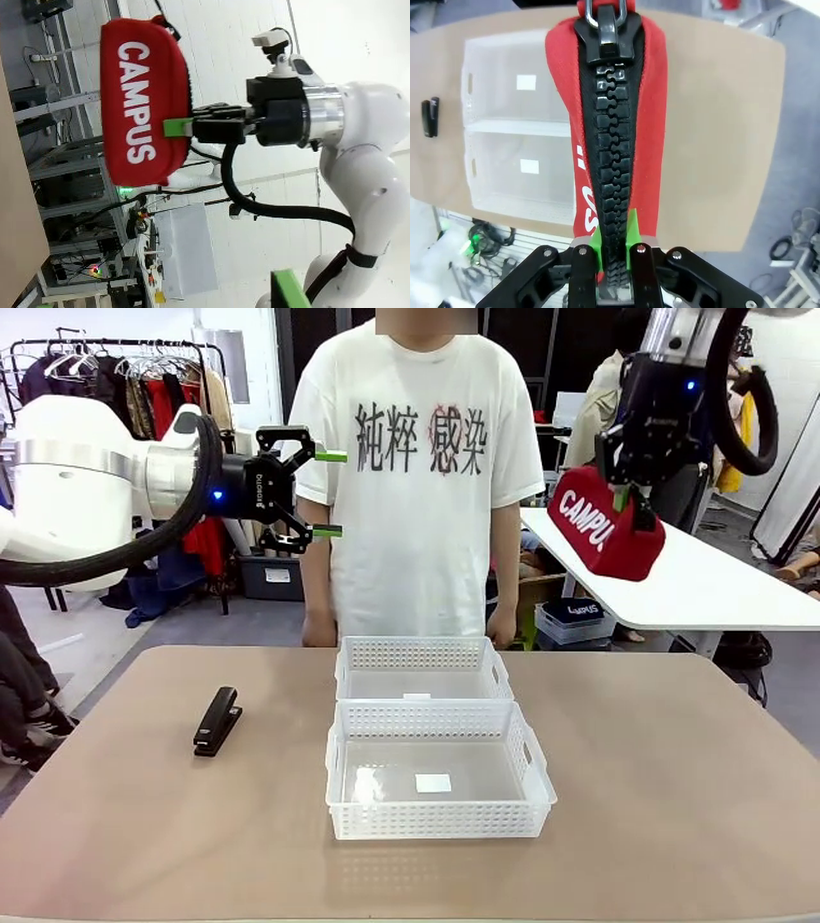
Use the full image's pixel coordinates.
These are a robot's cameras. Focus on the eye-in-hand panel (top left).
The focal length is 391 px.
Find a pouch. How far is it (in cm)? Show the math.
Position in the image: (147, 100)
Opposite edges: (141, 20), (150, 184)
Size in pixels = sqrt((150 - 141)^2 + (184 - 20)^2) = 164 px
Actual size: about 20.2 cm
Distance from the camera = focal length * actual size / size in pixels = 391 * 20.2 / 164 = 48.2 cm
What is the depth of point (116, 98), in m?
0.453
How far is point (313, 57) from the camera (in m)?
3.845
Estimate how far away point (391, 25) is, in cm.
357.9
